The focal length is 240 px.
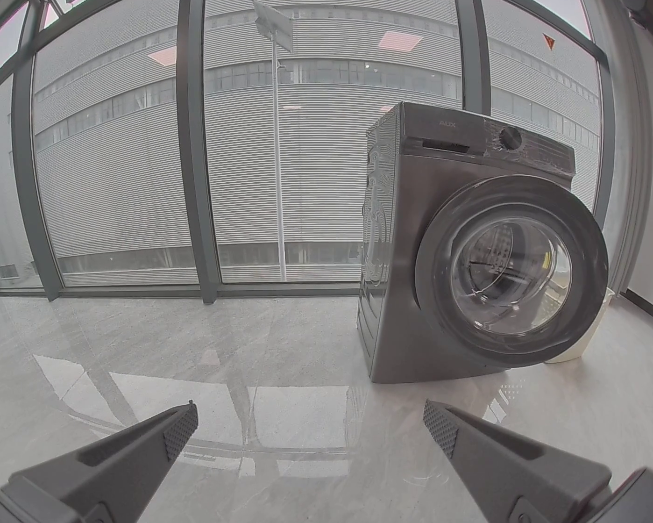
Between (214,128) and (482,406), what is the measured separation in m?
1.683

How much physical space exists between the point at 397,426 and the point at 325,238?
3.251 ft

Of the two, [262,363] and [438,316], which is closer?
[438,316]

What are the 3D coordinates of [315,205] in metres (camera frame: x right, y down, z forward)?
(-0.054, -0.300, 1.297)

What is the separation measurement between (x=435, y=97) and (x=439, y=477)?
5.274 ft

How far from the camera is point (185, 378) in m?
0.739

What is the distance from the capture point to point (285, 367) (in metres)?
0.841

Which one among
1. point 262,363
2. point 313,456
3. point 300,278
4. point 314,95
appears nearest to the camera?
point 313,456

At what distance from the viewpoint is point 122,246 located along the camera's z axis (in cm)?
125.5

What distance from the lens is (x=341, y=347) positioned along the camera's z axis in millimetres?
966

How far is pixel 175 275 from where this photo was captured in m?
1.353

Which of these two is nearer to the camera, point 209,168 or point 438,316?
point 438,316

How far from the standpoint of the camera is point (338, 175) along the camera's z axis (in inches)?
49.16

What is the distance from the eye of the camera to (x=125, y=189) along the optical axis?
1143 mm

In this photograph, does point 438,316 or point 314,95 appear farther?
point 314,95

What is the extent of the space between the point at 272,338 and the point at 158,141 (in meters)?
1.216

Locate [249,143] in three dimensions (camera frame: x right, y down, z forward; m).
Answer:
(-0.387, -0.616, 1.159)

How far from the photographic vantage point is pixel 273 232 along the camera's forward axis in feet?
4.367

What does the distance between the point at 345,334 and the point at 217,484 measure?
0.756 meters

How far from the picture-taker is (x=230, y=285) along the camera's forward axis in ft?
4.545

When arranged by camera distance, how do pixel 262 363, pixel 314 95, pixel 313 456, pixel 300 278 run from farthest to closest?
pixel 300 278 > pixel 314 95 > pixel 262 363 > pixel 313 456

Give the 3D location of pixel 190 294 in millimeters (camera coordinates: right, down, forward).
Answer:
(-820, 188, 1326)

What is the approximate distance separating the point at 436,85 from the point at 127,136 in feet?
5.646
